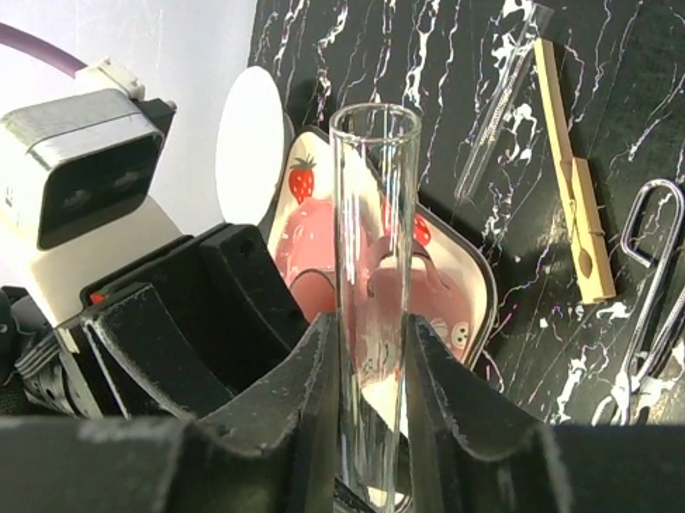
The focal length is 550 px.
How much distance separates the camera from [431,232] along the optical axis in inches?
17.74

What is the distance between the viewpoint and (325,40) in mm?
614

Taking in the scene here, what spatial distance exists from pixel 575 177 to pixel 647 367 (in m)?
0.12

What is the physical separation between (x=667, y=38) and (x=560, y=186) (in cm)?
10.1

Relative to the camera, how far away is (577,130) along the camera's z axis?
0.34 meters

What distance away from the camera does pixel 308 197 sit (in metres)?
0.64

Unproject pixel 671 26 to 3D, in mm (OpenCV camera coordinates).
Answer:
(184, -129, 292)

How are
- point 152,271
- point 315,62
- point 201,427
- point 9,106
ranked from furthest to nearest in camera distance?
point 9,106 > point 315,62 > point 152,271 > point 201,427

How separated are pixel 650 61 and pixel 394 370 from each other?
10.47 inches

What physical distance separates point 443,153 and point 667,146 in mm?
186

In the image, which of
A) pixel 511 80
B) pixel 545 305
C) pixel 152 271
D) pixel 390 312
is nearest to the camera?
pixel 390 312

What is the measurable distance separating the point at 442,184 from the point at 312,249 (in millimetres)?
198

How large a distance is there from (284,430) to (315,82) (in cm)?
60.3

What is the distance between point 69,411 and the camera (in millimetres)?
227

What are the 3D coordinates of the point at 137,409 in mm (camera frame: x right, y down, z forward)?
(-67, 50, 184)

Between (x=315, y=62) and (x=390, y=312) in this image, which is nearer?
(x=390, y=312)

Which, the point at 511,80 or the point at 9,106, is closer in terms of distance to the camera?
the point at 511,80

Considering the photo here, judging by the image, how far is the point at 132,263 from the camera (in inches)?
7.95

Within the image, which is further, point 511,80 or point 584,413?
point 511,80

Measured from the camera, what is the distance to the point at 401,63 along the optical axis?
0.50 metres

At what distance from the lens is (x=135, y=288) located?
18.2cm

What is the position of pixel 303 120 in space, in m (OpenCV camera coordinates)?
(-0.046, -0.162, 0.658)

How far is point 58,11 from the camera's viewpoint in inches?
27.59
